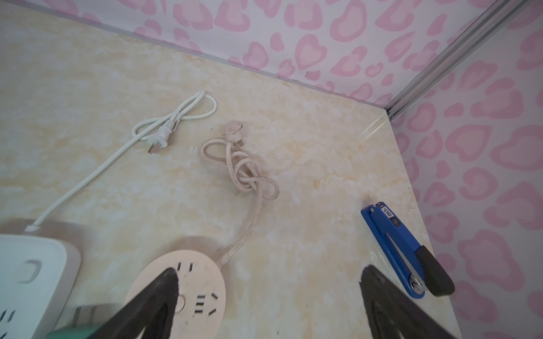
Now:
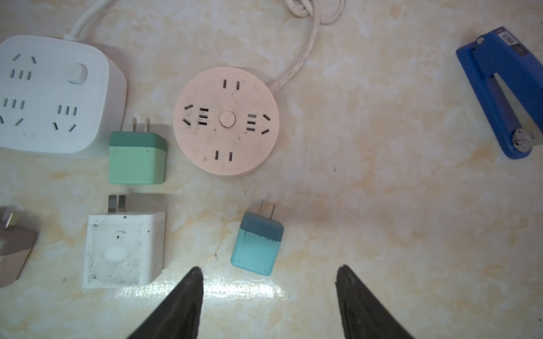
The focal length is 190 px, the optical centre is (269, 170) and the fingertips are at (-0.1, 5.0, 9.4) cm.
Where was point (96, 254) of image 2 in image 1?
out of view
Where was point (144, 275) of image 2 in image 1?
out of view
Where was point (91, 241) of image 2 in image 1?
out of view
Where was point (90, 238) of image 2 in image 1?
out of view
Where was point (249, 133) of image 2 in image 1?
[196, 316]
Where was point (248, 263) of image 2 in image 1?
out of view
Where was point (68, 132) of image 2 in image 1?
out of view
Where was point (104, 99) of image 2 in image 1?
[50, 297]
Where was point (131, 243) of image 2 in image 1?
out of view
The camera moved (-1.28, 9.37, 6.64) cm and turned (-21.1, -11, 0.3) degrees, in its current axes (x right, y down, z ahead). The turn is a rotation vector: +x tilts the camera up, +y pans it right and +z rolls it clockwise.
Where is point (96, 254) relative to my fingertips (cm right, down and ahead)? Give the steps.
In image 1: out of view, so can't triangulate
Estimated depth ≈ 15.7 cm
Right of the camera ≈ -14.4 cm
Down from the camera ≈ 6.6 cm
From the fingertips = (right, down, depth) - fingertips = (-14.4, 6.6, 15.7) - (-0.1, 5.0, 9.4) = (-14.3, 1.6, 6.3) cm
Would the fingertips close on that exact spot? no
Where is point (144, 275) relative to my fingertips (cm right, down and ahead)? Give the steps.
In image 1: out of view, so can't triangulate
Estimated depth ≈ 16.0 cm
Right of the camera ≈ -10.6 cm
Down from the camera ≈ 8.3 cm
From the fingertips = (right, down, depth) - fingertips = (-10.6, 8.3, 16.0) - (-0.1, 5.0, 9.4) = (-10.5, 3.3, 6.6) cm
Would the fingertips close on that exact spot? no
